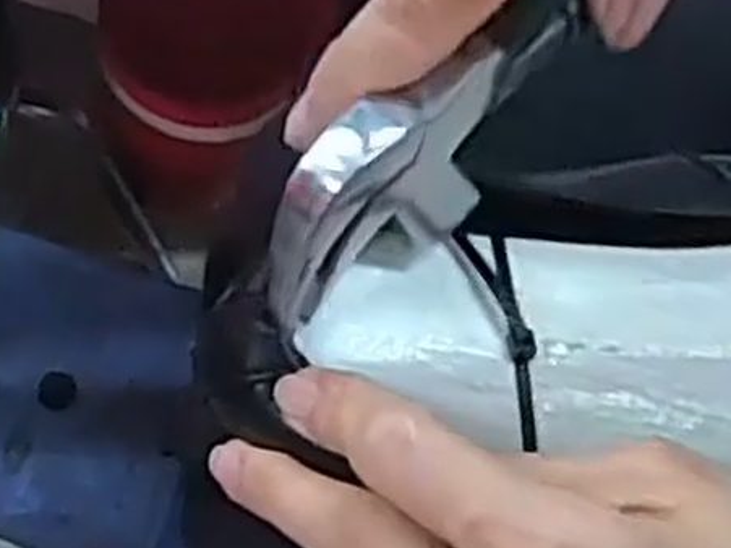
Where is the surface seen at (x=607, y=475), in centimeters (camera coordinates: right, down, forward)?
(4.6, 3.9, 24.4)

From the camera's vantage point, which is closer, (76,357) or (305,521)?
(305,521)

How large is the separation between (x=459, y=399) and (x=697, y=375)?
5.3 cm

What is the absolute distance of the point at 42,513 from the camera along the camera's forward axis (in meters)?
0.858

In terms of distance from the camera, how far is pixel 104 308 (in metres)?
0.922

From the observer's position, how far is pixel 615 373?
279 mm

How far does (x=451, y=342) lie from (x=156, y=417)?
2.204ft

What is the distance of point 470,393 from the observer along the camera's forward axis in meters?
0.274

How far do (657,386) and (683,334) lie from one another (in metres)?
0.013

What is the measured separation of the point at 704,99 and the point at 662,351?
0.216 metres

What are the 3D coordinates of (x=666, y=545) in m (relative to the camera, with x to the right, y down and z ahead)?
(0.051, 0.046, 0.216)

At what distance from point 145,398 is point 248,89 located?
0.261 m

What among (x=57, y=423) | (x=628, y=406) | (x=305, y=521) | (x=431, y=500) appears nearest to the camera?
(x=431, y=500)

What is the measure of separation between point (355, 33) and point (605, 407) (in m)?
0.101

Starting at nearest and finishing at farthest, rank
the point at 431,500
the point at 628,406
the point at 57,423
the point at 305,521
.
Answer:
the point at 431,500
the point at 305,521
the point at 628,406
the point at 57,423

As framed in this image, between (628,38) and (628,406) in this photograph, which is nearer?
(628,38)

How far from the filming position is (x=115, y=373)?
3.006ft

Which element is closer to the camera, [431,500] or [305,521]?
[431,500]

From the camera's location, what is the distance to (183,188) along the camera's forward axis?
92.3 cm

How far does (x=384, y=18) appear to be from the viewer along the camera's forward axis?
230 mm

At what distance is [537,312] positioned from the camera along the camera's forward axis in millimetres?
282

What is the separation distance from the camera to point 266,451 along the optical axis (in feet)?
0.884

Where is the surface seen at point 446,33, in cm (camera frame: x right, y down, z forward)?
(1.4, -4.4, 22.9)
